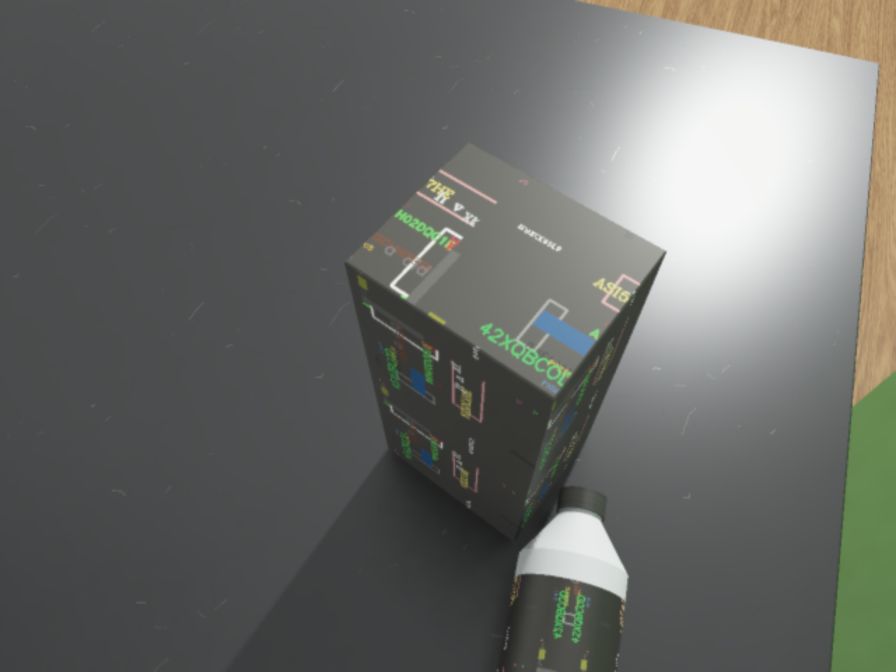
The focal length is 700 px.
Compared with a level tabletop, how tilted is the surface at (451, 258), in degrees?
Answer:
0
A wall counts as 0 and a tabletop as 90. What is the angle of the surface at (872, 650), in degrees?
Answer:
0
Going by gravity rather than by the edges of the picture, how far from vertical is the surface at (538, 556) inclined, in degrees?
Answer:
46
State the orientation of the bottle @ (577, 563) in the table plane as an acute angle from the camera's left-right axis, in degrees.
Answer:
76
